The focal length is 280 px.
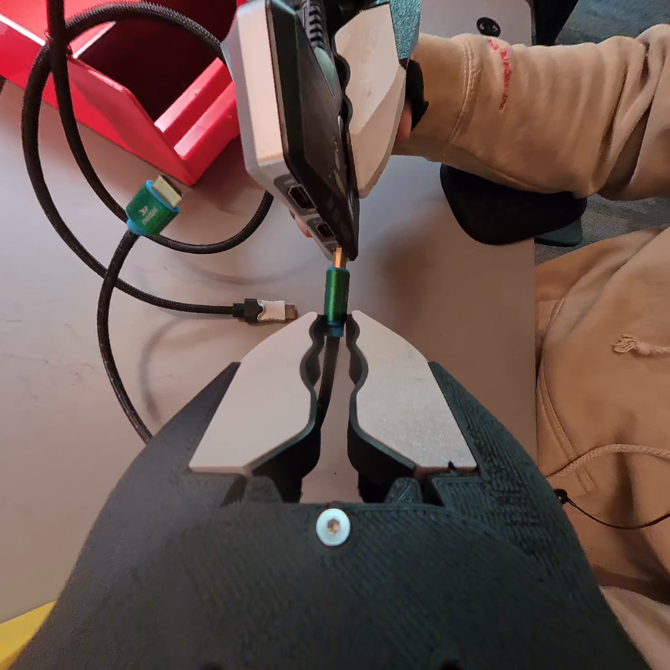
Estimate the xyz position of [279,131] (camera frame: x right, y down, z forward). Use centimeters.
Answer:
(-1.4, -5.2, 7.2)

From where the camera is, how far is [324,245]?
12.5 centimetres

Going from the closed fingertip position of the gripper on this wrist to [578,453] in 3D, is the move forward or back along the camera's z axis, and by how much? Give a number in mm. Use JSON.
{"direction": "forward", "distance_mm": 119}

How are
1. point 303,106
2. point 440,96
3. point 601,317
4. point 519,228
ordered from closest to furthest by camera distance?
point 303,106 < point 440,96 < point 601,317 < point 519,228

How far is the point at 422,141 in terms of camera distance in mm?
250

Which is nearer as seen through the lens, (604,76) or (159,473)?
(159,473)

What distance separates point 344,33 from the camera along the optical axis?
0.423 feet

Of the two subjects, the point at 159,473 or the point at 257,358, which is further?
the point at 257,358

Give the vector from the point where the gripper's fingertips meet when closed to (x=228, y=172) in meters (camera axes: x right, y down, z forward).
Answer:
(-0.109, -0.157, 0.144)

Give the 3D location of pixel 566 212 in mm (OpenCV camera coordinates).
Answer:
(264, -140, 322)

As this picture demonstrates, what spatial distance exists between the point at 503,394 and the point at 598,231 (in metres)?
1.56

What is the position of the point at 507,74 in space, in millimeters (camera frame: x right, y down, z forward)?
(136, -206, 223)

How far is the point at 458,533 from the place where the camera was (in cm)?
4.9

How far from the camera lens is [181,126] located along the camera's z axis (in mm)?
289

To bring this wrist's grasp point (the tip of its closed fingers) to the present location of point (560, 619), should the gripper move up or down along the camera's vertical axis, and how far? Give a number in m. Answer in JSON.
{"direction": "down", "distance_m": 0.050}

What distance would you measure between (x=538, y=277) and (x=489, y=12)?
1.220ft

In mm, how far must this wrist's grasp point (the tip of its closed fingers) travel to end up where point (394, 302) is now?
159

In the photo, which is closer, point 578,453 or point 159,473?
point 159,473

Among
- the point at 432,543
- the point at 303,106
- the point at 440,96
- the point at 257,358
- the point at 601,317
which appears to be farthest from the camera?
the point at 601,317

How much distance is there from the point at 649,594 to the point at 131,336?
53.1 centimetres

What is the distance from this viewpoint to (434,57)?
0.687 feet

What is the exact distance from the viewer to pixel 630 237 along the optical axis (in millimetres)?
311

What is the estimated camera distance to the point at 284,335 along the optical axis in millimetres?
108

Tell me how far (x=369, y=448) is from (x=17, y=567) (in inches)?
12.38

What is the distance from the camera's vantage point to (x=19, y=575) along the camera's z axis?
20.7 cm

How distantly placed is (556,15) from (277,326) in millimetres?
1064

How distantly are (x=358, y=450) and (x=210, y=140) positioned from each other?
0.28 m
